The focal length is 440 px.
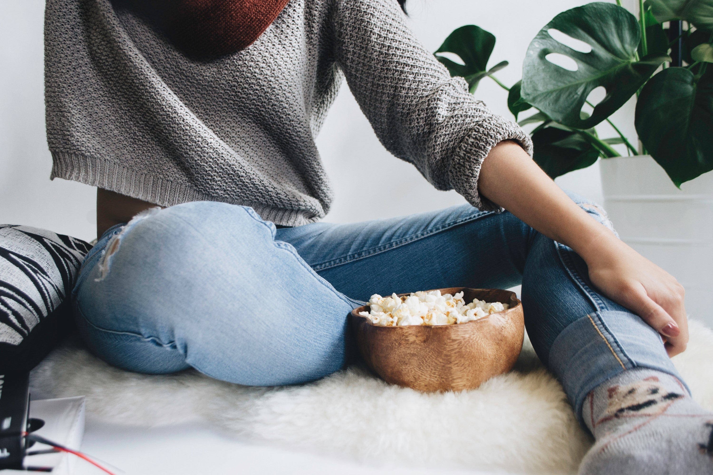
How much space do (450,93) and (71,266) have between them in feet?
2.03

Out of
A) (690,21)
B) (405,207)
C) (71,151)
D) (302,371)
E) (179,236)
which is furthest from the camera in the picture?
(405,207)

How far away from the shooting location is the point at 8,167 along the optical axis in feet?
3.61

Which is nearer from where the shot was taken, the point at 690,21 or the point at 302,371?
the point at 302,371

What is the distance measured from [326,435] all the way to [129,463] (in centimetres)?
20

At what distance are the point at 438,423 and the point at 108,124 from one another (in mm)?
671

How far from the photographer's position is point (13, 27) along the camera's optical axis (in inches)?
43.1

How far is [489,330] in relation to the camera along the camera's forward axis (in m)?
0.45

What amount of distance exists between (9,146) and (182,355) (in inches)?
38.7

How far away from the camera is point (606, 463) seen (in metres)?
0.32

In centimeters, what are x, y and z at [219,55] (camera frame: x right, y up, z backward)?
(-22, 30, -71)

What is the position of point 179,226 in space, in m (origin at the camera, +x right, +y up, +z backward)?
(-0.17, 0.01, -0.42)

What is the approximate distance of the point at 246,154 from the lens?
0.75 metres

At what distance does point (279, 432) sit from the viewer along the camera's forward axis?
1.53 ft

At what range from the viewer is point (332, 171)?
1451 millimetres

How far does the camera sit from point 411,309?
502 millimetres

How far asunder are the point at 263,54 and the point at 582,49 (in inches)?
48.1

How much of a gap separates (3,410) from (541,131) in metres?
1.18

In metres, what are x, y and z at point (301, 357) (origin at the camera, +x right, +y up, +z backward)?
(-0.06, -0.14, -0.50)

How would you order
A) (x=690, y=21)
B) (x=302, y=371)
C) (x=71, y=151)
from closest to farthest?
(x=302, y=371) < (x=71, y=151) < (x=690, y=21)

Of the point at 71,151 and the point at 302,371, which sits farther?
the point at 71,151

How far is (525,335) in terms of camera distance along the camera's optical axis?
0.72 m

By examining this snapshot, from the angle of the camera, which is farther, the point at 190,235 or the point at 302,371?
the point at 302,371
